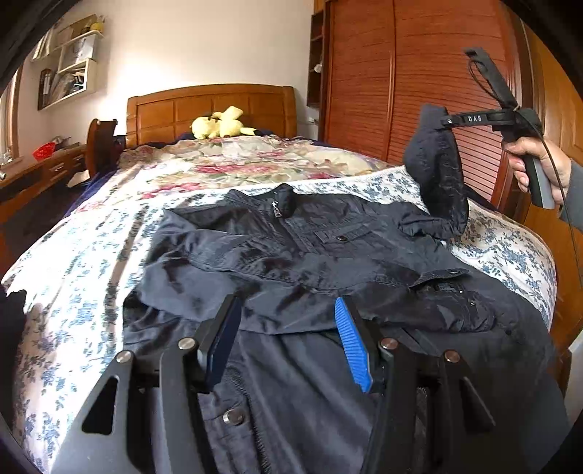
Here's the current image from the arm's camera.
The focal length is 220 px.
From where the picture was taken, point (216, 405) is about 5 inches away.
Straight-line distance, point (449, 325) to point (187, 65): 84 inches.
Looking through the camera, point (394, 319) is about 8 inches away.
